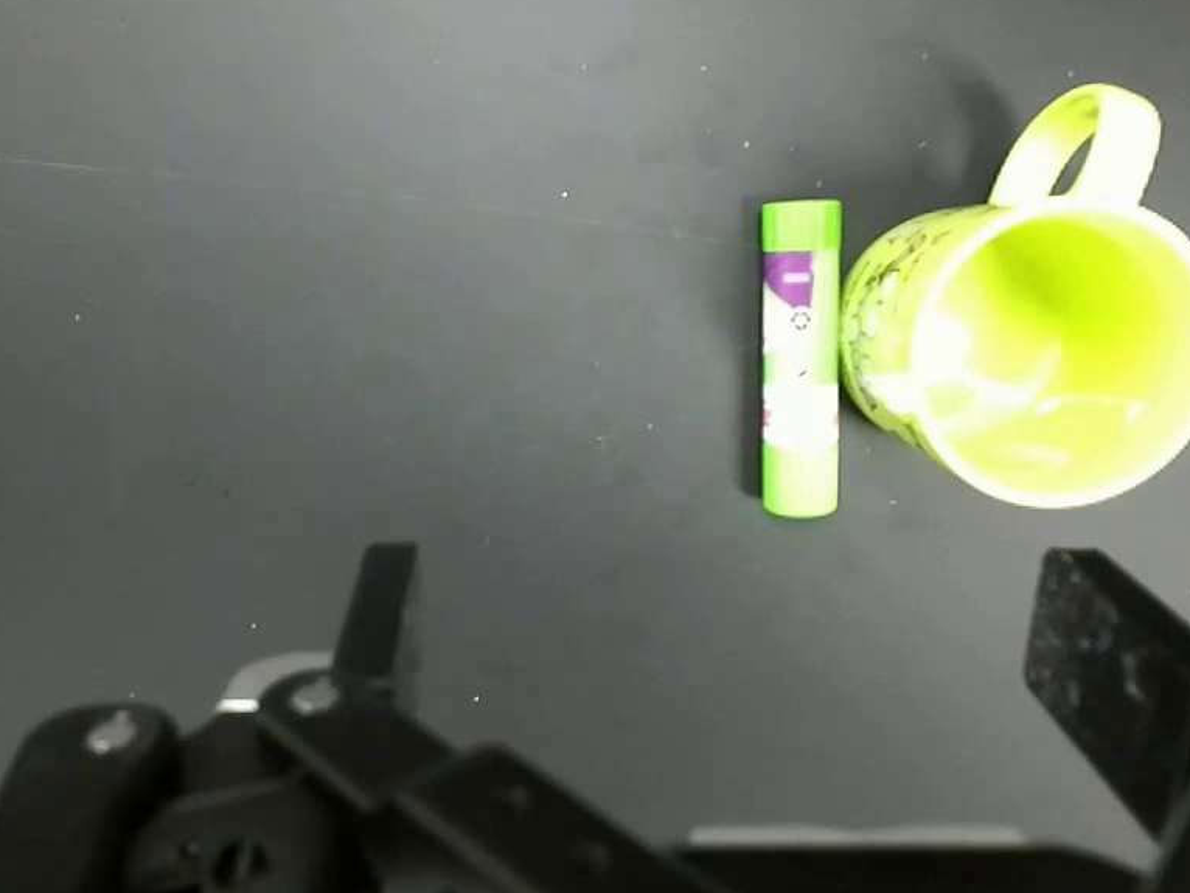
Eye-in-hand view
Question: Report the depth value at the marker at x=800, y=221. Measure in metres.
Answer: 0.381 m, roughly.

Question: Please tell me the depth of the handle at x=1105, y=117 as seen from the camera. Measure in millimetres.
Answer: Close to 324 mm.

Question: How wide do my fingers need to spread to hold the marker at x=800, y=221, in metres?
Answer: Maybe 0.025 m.

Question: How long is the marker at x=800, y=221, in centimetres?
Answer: close to 10.9 cm

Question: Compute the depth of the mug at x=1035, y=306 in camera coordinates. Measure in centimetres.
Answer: I'd estimate 39.4 cm.

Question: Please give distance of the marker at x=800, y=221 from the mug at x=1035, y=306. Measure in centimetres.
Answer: Roughly 9.0 cm in a straight line.

